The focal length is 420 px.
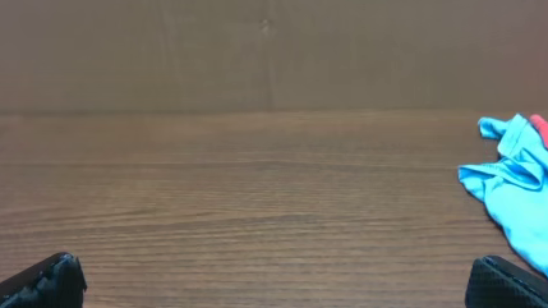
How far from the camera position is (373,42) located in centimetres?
57.0

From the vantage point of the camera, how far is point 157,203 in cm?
45.1

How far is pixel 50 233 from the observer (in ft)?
1.384

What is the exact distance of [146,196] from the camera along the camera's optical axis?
0.465m

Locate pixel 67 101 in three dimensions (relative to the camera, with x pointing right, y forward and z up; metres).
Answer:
(-0.350, 0.695, 0.089)

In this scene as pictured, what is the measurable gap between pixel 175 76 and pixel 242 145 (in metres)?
0.178

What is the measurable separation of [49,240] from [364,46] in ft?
1.482

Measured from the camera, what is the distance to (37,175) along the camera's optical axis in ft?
1.728

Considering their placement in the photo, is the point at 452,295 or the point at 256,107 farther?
the point at 256,107

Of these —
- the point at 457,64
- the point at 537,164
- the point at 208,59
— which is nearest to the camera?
the point at 537,164

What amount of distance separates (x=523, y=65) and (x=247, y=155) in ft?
1.297

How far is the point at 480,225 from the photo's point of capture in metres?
0.378

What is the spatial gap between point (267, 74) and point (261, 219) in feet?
0.897

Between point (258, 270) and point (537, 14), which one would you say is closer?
point (258, 270)

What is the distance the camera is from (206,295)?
33.6 cm

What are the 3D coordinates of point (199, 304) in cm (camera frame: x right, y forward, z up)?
(-5.7, 32.9, -11.6)

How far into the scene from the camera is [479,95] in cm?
58.5

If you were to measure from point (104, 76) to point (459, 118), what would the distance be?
543 mm

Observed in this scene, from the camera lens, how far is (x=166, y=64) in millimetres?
632

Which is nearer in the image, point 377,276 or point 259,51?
point 377,276

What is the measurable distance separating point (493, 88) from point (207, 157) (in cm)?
41.0

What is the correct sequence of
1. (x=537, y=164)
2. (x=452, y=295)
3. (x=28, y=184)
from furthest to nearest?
(x=28, y=184) → (x=537, y=164) → (x=452, y=295)

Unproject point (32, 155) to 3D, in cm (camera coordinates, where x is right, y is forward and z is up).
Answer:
(-33.8, 57.9, -0.1)
